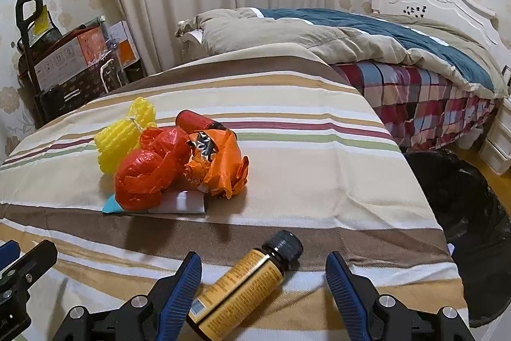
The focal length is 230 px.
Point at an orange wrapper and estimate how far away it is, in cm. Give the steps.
Location: (217, 165)
Edge pixels: (190, 160), (248, 166)
Size in pixels = √((248 − 190)² + (166 − 160)²) = 58 px
Actual size ≈ 3.8 cm
Depth = focal length × actual size / size in pixels = 230 × 3.8 / 58 = 15.1 cm
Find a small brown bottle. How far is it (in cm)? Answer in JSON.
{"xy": [225, 303], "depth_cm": 9.6}
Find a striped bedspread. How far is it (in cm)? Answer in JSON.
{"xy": [331, 178], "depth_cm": 16.6}
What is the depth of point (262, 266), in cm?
10.7
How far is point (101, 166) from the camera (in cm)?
16.5
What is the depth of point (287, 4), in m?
1.55
